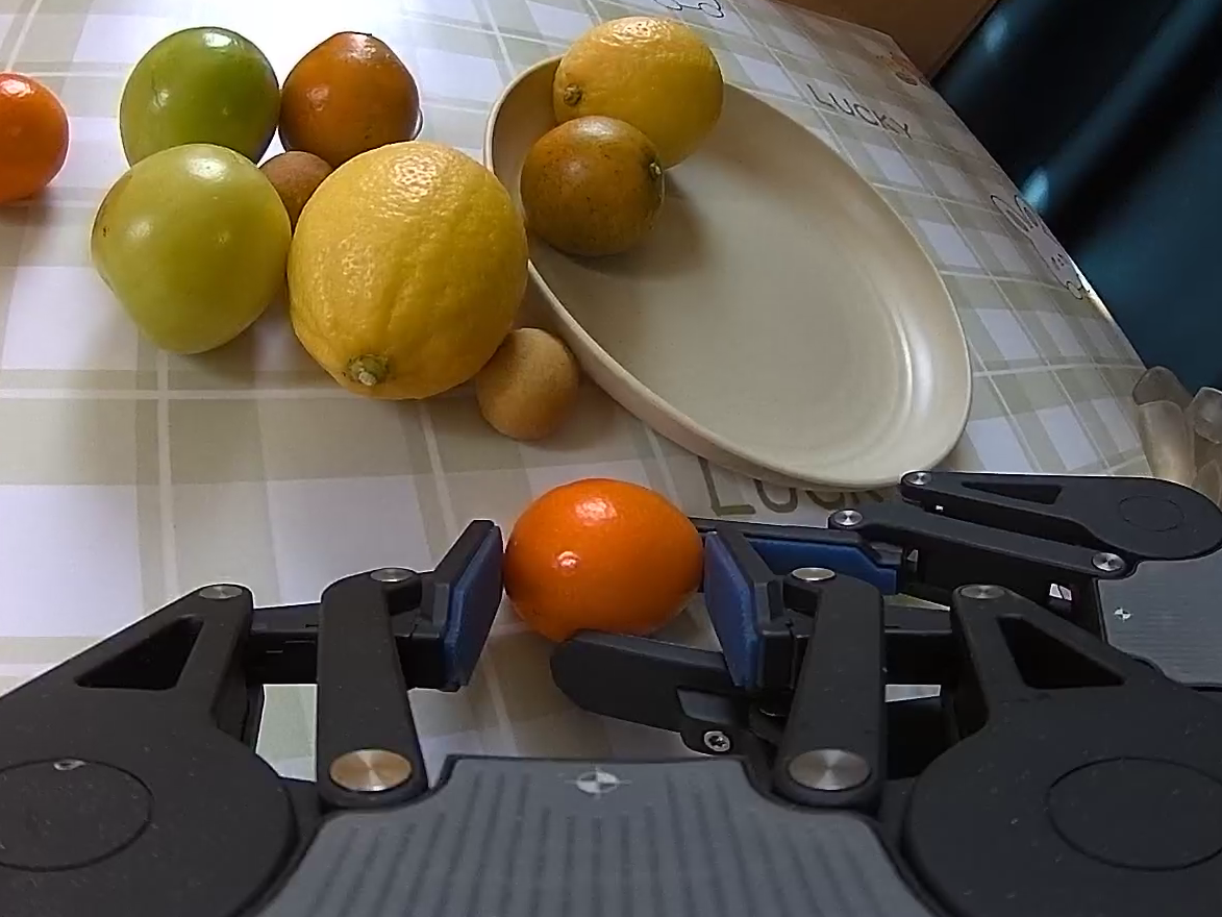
To bring the lemon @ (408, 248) to the middle of the view, should the viewport pan right or left? left
If your eyes travel down the frame, which of the brownish orange @ (351, 97) or the lemon is the final one they meet? the lemon
Turn the image a quarter turn counterclockwise. Which of the lemon or the brownish orange @ (351, 97) would then be further left? the brownish orange
For someone standing behind the camera and looking the same way, is the lemon to their left or right? left
